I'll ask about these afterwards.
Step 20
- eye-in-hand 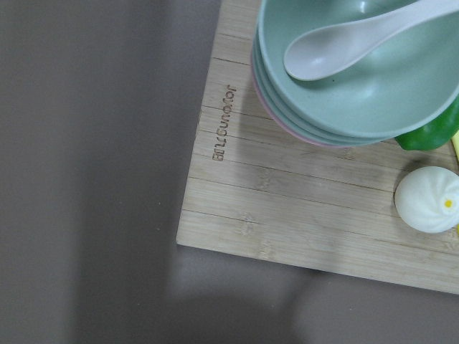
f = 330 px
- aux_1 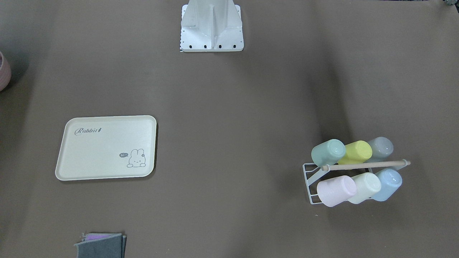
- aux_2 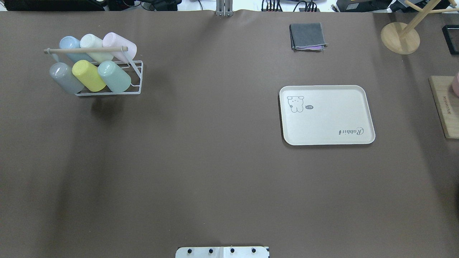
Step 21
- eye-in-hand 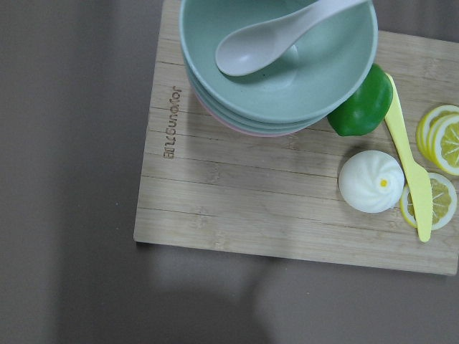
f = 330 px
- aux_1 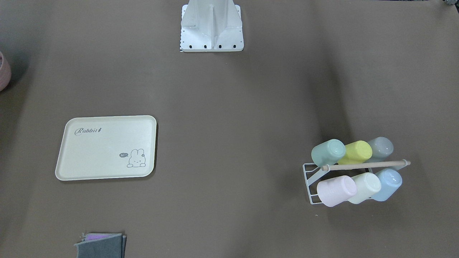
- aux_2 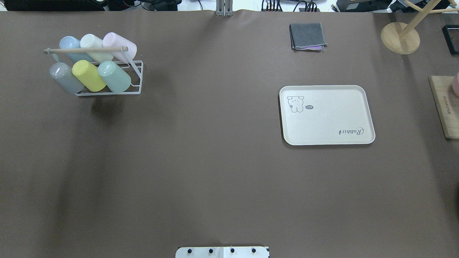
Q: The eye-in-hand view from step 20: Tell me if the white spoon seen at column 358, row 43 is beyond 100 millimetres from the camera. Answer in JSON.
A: {"answer": true}
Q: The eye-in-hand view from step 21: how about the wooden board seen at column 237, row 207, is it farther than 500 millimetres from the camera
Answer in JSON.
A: {"answer": false}
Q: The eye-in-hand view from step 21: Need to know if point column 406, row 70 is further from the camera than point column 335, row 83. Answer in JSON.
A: {"answer": true}
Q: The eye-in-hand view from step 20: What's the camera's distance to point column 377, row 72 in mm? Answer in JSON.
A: {"answer_mm": 256}
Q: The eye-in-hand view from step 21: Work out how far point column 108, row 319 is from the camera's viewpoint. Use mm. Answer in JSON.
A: {"answer_mm": 334}
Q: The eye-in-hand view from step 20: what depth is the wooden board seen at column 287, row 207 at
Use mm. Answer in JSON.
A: {"answer_mm": 313}
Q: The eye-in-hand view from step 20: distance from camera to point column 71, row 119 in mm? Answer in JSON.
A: {"answer_mm": 318}
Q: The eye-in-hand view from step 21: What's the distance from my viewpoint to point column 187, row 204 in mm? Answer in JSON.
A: {"answer_mm": 325}
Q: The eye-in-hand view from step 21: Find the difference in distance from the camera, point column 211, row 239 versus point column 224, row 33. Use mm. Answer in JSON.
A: {"answer_mm": 57}
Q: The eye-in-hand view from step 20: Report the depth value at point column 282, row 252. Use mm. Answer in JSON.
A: {"answer_mm": 315}
